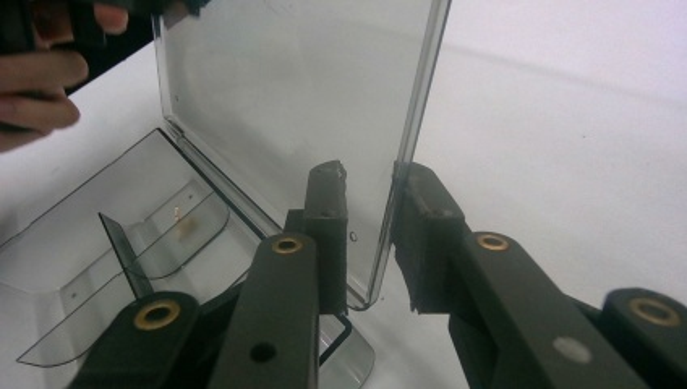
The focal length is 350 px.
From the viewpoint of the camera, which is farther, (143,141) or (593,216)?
(143,141)

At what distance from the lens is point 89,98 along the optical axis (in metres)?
0.392

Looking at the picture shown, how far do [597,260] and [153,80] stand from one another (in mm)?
408

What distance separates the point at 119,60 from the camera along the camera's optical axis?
453 mm

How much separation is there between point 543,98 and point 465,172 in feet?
0.213

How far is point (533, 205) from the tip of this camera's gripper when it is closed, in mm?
89

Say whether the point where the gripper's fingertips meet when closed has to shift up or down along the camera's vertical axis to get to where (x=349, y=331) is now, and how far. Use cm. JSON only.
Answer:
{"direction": "down", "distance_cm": 3.4}

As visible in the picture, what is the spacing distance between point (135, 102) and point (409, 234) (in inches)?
14.16

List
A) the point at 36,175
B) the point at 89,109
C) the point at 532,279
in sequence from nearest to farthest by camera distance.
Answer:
the point at 532,279, the point at 36,175, the point at 89,109

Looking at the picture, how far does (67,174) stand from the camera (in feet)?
1.001

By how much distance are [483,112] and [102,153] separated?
1.022ft

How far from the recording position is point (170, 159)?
225 mm

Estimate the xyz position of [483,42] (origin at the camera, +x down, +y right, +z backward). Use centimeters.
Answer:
(-10.3, 9.5, -23.7)

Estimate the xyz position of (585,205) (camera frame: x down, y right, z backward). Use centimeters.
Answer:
(0.5, 10.4, -15.0)

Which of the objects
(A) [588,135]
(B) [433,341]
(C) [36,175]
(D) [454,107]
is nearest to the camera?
(B) [433,341]

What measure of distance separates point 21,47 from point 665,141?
320 millimetres

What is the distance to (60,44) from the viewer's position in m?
0.222

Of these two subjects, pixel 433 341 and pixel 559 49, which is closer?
pixel 433 341

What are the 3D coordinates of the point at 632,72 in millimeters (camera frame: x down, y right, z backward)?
(-64, 152, -183)

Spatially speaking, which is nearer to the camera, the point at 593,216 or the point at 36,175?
the point at 593,216

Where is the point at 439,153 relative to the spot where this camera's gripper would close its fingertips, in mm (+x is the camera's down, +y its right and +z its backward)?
(-29, 44, -79)

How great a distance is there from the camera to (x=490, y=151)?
0.182m

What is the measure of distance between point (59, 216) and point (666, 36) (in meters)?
0.350

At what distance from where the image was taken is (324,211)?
80 millimetres

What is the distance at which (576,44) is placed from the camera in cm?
20.9

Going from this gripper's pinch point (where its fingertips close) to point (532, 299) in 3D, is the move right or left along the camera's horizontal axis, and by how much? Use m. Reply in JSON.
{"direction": "right", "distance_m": 0.022}

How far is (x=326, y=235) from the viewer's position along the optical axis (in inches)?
3.06
